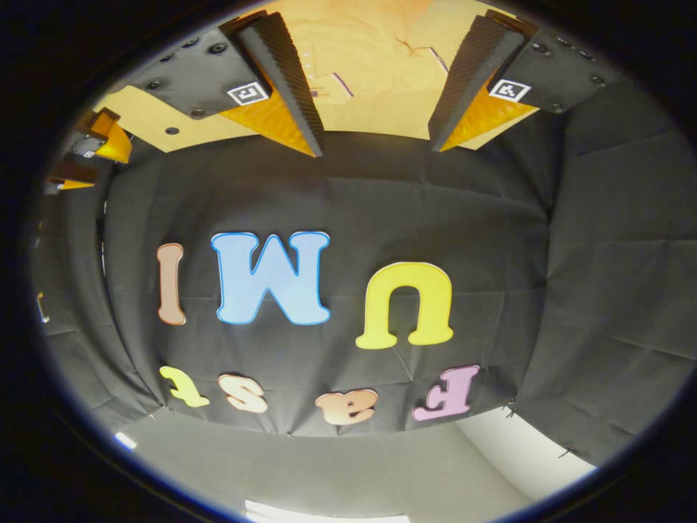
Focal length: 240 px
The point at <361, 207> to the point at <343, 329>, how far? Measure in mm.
Approximately 436 mm.

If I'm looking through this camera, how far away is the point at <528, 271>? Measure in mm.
Approximately 731 mm.

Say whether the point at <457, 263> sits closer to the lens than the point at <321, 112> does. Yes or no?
No.

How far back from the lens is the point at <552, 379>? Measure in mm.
Approximately 600 mm.

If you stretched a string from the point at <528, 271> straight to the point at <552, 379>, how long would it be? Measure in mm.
Approximately 614 mm.

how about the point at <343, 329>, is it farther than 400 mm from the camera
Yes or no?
Yes.

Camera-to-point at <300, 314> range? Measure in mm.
Approximately 685 mm.

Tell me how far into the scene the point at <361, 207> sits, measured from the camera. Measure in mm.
Approximately 675 mm.

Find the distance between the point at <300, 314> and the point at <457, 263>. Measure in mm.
Approximately 542 mm.

